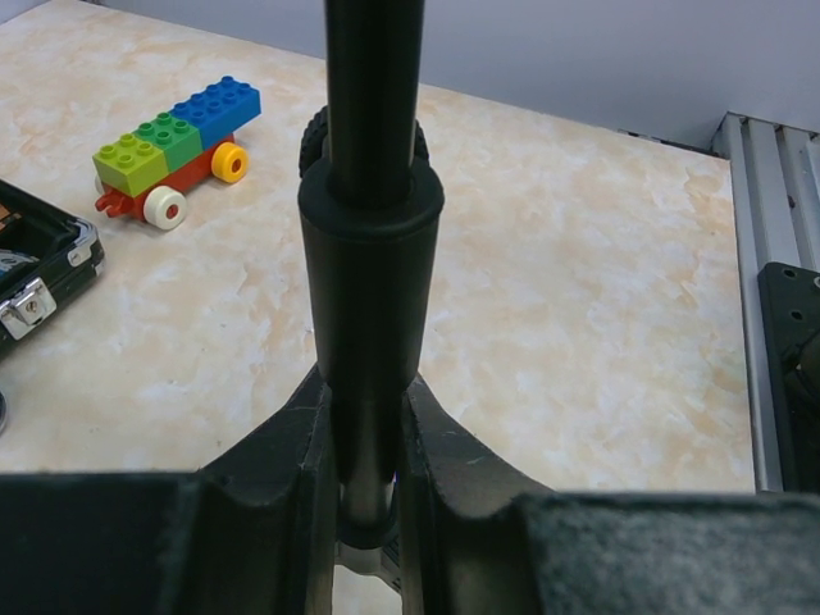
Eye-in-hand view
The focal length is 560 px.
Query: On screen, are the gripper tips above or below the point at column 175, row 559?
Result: In the 2D image, the gripper tips are above the point at column 175, row 559.
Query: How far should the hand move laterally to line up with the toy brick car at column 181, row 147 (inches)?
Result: Around 4.9 in to the left.
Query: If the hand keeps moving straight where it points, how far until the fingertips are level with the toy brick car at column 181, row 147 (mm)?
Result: Around 238 mm forward.
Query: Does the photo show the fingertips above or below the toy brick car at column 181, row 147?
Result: The fingertips appear below the toy brick car at column 181, row 147 in the photo.
